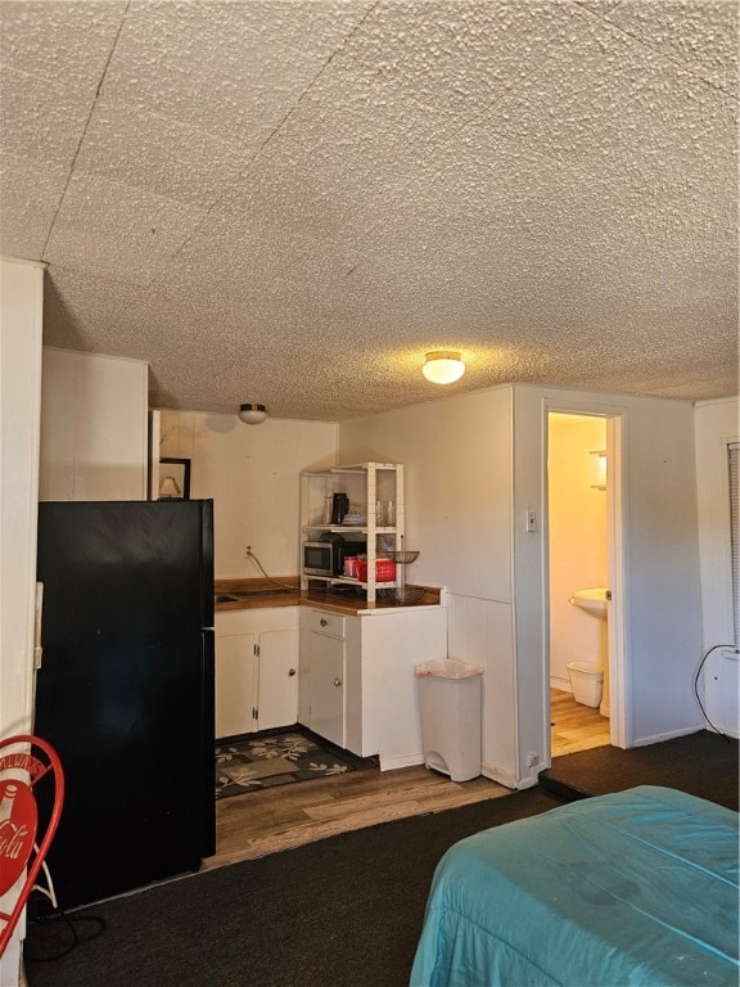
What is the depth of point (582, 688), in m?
4.97
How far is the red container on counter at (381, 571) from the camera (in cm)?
428.9
